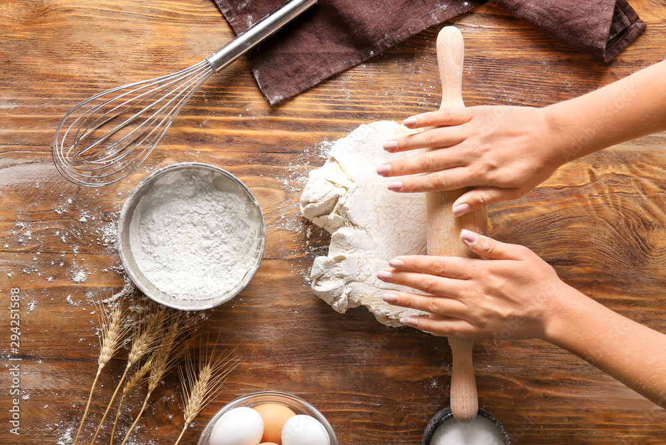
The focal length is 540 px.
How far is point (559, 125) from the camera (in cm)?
52.1
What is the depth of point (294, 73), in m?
0.62
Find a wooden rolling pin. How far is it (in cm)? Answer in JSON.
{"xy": [452, 226], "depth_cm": 52.9}
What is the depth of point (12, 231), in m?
0.61
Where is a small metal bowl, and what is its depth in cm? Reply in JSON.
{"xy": [127, 246], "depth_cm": 58.0}
